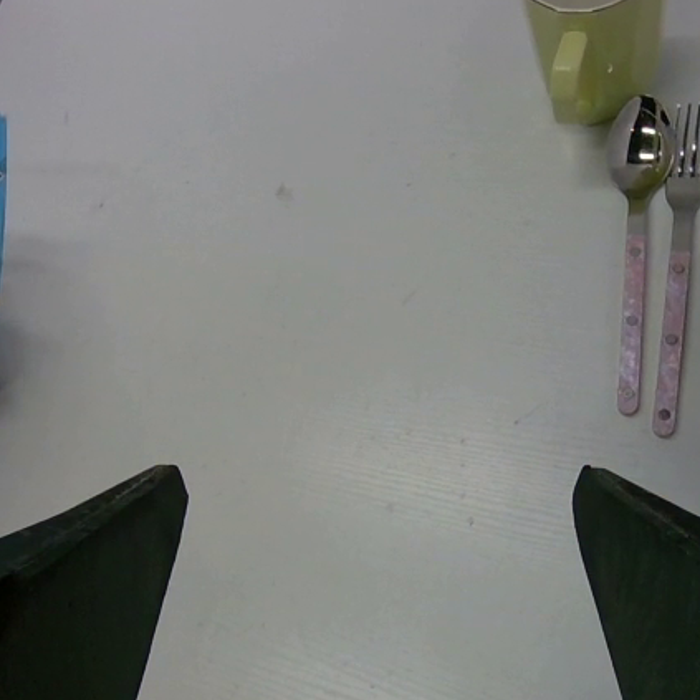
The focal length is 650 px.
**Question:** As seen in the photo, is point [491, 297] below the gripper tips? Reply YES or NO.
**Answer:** NO.

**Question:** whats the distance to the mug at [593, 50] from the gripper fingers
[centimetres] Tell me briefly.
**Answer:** That's about 33.7 cm.

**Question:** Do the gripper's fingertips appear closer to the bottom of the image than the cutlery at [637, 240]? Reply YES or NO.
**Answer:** YES.

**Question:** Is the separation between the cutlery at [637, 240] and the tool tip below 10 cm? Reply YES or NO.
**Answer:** NO.

